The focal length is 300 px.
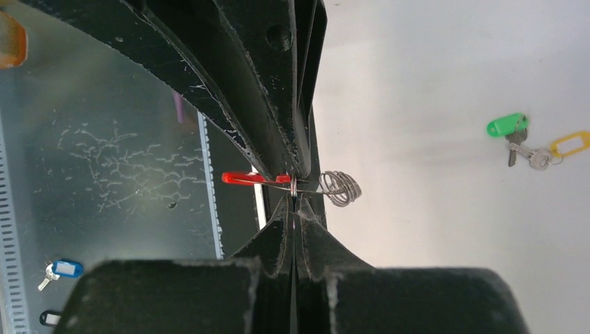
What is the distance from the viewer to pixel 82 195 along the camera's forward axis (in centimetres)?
46.1

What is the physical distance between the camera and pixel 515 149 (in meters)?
0.38

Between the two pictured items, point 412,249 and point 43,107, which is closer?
point 412,249

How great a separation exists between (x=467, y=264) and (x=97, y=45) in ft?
2.02

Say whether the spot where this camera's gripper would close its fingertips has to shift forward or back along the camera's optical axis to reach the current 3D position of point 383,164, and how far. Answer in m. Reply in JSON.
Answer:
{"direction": "forward", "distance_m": 0.252}

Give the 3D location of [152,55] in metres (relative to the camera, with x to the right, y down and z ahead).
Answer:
(-0.044, -0.034, 0.090)

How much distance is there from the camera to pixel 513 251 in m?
0.38

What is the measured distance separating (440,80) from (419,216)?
0.18 metres

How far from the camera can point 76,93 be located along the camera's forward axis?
457 mm

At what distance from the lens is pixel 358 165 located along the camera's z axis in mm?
406

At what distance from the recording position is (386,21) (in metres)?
0.40

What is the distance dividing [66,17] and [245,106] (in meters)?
0.06

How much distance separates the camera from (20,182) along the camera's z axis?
47.6cm

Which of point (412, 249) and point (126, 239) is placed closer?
point (412, 249)

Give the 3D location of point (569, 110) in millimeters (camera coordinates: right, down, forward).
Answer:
(337, -70, 368)

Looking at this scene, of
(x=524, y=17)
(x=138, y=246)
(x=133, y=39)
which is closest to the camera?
(x=133, y=39)

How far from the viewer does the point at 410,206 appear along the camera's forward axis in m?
0.40

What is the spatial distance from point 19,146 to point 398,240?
1.967 feet

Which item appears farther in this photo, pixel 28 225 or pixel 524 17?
pixel 28 225

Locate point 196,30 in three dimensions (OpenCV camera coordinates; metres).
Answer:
(-0.032, -0.043, 0.094)

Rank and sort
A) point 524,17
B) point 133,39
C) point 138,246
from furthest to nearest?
1. point 138,246
2. point 524,17
3. point 133,39

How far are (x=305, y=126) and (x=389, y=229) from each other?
30.6 centimetres

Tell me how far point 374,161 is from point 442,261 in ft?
0.52

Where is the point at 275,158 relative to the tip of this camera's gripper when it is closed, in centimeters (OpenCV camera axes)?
(-0.9, -2.1, 0.1)

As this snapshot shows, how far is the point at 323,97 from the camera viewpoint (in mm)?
411

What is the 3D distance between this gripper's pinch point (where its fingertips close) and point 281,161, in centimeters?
2.3

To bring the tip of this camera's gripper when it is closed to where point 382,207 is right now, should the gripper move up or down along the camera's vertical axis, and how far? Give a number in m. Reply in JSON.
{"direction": "down", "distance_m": 0.037}
